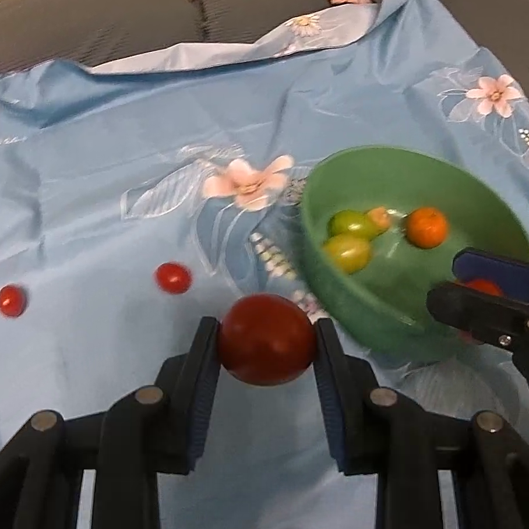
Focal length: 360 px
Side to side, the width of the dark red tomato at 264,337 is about 1.2 in.
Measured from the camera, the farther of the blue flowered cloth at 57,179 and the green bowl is the blue flowered cloth.
